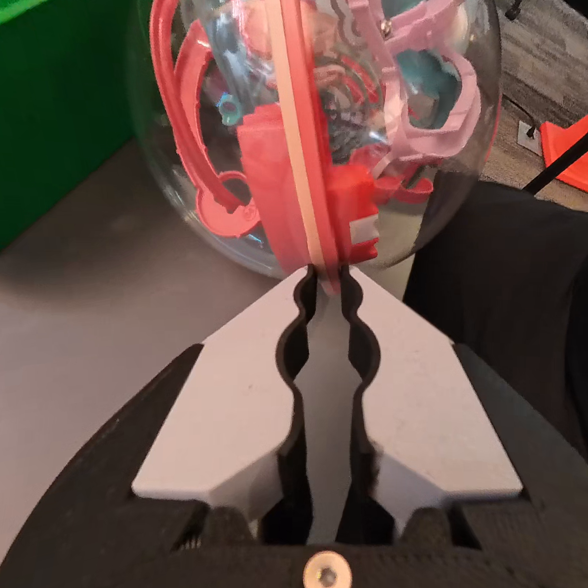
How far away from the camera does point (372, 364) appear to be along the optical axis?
9.0cm

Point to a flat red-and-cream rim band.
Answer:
(292,97)

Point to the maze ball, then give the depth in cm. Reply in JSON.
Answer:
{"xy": [318, 73], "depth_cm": 11.6}

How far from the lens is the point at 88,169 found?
0.756ft

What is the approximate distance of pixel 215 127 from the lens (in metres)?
0.134

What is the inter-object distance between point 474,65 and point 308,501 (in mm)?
196

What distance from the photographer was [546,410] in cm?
23.7

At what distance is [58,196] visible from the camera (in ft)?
0.720

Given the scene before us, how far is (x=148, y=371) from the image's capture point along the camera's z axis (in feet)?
0.644

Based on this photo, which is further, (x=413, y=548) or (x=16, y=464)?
(x=16, y=464)

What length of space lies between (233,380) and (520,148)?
1.832 metres

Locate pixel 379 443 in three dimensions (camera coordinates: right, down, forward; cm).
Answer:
(1.6, 2.7, 6.8)

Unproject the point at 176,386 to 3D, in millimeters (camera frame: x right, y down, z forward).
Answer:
(-24, 20, 85)

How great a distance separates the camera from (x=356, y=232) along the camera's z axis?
131 millimetres

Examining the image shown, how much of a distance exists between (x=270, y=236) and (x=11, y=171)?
12.0 cm

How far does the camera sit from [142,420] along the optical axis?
3.05 inches

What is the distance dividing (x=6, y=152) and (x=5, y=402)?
104mm

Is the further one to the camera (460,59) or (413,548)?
(460,59)
